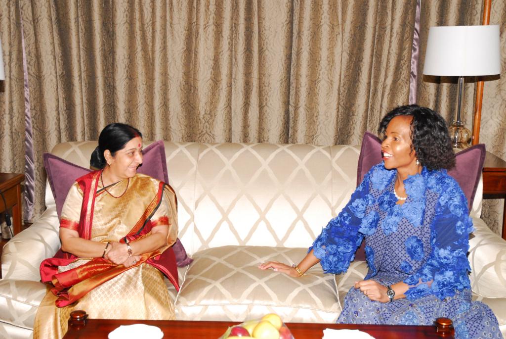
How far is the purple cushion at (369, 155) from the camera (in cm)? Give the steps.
Edge pixels: (368, 131), (358, 185)
Actual size ≈ 25.8 cm
Size in the image = √((368 − 358)² + (185 − 131)²) = 55 px
Focal length ≈ 540 px
Distance from the camera = focal length × actual size / size in the image = 540 × 25.8 / 55 = 253.3 cm
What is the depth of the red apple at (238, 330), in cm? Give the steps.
Edge pixels: (229, 335), (249, 335)
Actual size ≈ 4.9 cm
Size in the image = 249 − 229 = 20 px
Distance from the camera = focal length × actual size / size in the image = 540 × 4.9 / 20 = 132.3 cm
